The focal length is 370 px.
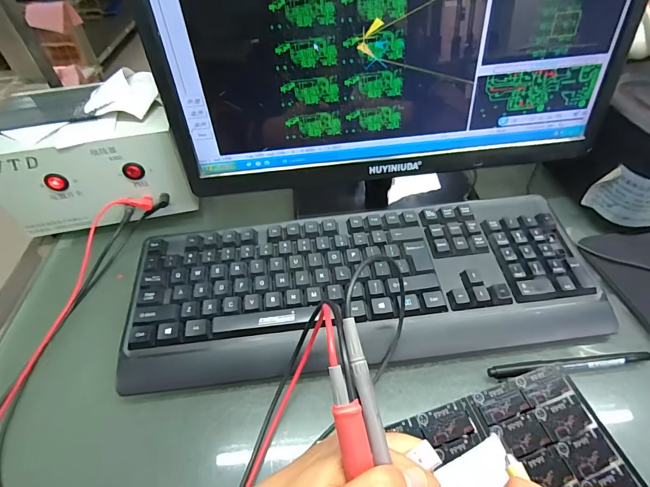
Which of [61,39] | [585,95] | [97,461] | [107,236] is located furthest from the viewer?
[61,39]

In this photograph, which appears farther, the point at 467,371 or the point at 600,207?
the point at 600,207

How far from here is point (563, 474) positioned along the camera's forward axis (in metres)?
0.254

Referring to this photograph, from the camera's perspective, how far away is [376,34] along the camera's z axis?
330mm

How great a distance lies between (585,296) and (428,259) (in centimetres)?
14.3

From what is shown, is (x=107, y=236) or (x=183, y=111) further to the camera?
(x=107, y=236)

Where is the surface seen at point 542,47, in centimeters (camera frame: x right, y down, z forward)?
(20.1, -18.2, 34.6)

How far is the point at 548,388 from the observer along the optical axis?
28.6cm

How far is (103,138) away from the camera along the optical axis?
385 millimetres

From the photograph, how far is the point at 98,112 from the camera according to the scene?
406mm

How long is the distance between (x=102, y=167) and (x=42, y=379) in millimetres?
214

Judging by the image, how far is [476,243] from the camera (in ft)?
1.231

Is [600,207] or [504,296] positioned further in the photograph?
[600,207]

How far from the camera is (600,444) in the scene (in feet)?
0.869

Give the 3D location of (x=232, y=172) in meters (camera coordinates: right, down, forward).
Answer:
(-0.100, -0.076, 0.403)

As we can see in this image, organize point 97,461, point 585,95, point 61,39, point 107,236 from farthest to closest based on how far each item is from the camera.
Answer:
1. point 61,39
2. point 107,236
3. point 585,95
4. point 97,461

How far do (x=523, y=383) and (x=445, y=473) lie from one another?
93 millimetres

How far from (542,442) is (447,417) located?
0.067 meters

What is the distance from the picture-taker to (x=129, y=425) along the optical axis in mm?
311

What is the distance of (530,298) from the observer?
34.1 cm

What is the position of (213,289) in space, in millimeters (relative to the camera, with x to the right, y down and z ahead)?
(-106, 43, 356)

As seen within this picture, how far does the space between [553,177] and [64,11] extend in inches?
101.81

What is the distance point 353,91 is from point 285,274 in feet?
0.615
